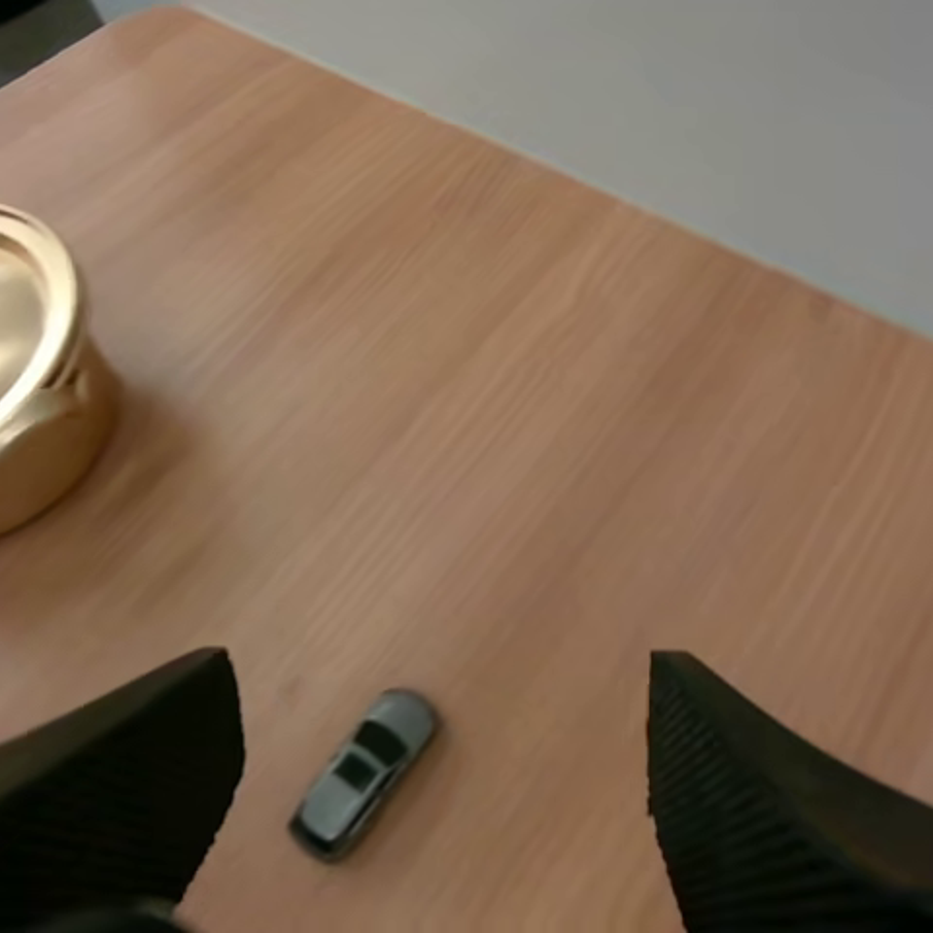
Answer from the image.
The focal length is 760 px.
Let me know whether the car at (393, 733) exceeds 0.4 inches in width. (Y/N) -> Y
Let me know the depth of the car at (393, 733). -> Looks like 11.5 inches.
